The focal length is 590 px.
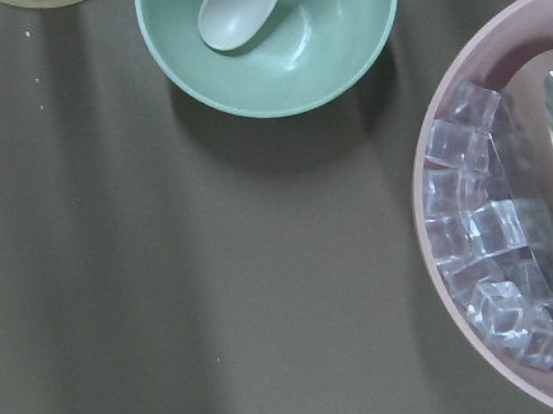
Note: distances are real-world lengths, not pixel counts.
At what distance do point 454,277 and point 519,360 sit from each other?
1.86 inches

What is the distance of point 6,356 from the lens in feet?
1.13

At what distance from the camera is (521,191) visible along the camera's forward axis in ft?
0.96

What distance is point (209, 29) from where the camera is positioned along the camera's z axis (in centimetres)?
34.4

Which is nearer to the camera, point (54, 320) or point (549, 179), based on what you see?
point (549, 179)

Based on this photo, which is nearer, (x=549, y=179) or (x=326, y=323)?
(x=549, y=179)

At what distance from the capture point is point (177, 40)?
0.33 metres

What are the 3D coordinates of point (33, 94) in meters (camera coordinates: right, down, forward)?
(-0.148, -0.068, 0.352)

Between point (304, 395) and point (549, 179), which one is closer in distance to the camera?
point (549, 179)

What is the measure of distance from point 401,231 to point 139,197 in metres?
0.16

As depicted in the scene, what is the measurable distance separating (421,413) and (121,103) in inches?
9.95

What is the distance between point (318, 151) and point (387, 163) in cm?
4.1

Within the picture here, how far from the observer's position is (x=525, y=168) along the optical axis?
0.955ft

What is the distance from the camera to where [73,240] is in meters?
0.35

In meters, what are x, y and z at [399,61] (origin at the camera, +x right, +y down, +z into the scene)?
(0.074, -0.088, 0.354)

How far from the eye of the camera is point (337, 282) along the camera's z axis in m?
0.35

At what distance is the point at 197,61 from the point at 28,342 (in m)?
0.19

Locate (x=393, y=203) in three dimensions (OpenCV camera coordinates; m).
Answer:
(0.069, -0.002, 0.349)

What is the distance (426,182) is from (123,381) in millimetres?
205

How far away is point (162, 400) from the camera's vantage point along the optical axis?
343mm

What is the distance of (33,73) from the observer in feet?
1.16
